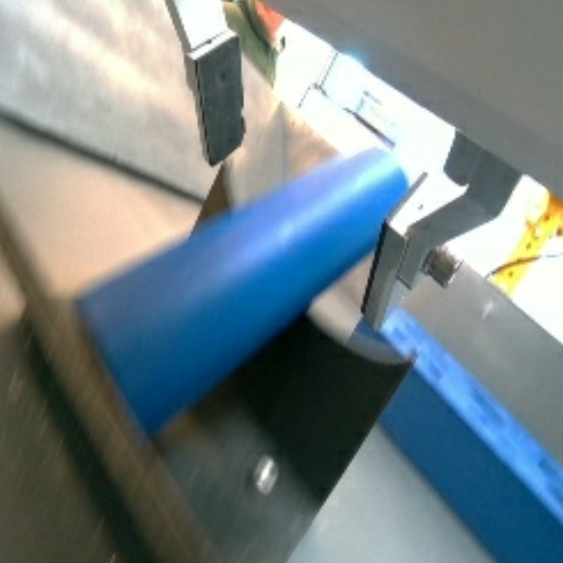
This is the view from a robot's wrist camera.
Query: Depth-wise, how much farther is pixel (463, 345) than pixel (357, 552)?
Result: Approx. 35.4 cm
Query: need distance pixel (143, 251) to pixel (463, 345)
Result: Approx. 46.2 cm
Query: Which is closer to the camera if you compare pixel (40, 214) and pixel (371, 219)?
Result: Pixel (371, 219)
Query: Depth of pixel (143, 251) from the viewer?
Result: Approx. 24.4 cm
Query: Compute the norm of the vector from pixel (116, 99) to pixel (357, 552).
Result: Approx. 32.4 cm
Query: what is distance between pixel (371, 219) and pixel (40, 214)
Result: Approx. 17.6 cm
Query: For this image, determine the depth of pixel (116, 99).
Result: Approx. 31.9 cm
